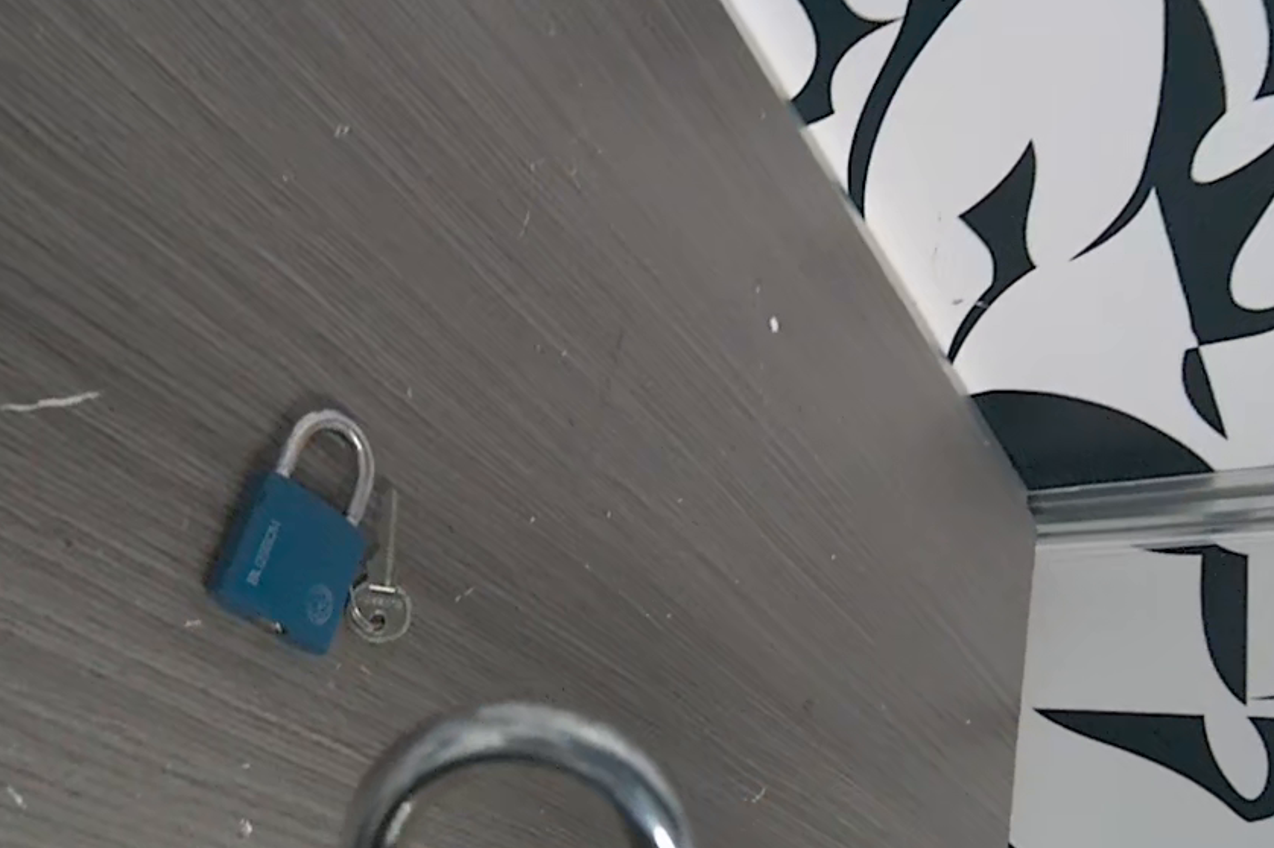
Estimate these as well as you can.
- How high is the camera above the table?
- about 9.6 inches
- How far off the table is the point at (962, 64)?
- about 2.5 inches
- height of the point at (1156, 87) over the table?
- about 5.5 inches
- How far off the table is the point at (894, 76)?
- about 1.3 inches
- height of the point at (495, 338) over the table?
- about 0.0 inches
